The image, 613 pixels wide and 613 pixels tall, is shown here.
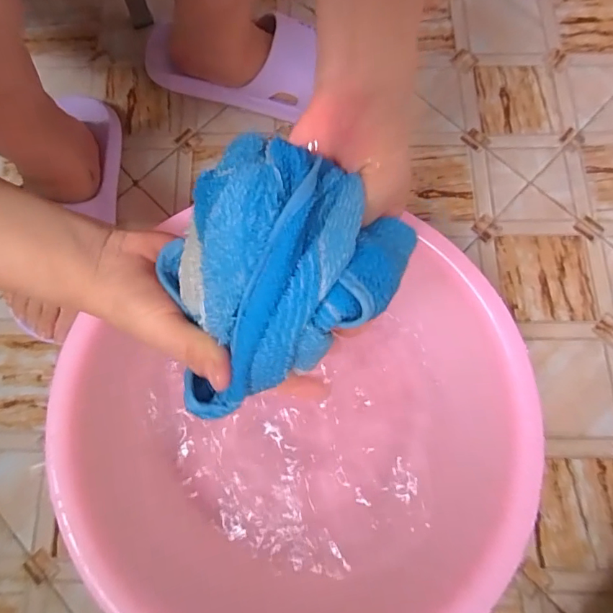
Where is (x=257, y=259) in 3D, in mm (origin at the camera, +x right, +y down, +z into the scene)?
(-22, -21, 190)

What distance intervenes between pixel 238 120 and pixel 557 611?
54.8cm

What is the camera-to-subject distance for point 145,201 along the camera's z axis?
46.1cm

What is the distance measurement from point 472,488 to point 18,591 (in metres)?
0.387

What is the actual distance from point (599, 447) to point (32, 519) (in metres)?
0.513

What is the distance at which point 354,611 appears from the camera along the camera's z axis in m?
0.321

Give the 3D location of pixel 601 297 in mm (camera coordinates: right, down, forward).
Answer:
(288, -11, 461)

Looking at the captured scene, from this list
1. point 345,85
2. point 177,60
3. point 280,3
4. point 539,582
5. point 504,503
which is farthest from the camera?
point 280,3

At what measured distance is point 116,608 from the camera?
287 mm

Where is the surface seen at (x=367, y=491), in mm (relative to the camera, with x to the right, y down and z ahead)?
(49, 153, 388)

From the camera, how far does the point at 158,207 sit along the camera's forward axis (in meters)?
0.462

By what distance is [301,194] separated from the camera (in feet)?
0.630

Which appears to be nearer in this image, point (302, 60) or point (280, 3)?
point (302, 60)

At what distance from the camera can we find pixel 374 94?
0.225 m

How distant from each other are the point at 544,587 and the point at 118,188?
1.777 feet

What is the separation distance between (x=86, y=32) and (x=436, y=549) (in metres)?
0.630

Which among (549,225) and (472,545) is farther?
(549,225)

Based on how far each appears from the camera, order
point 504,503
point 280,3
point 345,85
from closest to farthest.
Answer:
point 345,85
point 504,503
point 280,3

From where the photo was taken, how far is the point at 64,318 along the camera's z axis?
40.6cm

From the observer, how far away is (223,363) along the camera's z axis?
0.205 meters

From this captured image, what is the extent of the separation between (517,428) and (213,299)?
236 mm

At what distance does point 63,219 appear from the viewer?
0.245 meters

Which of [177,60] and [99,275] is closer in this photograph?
[99,275]
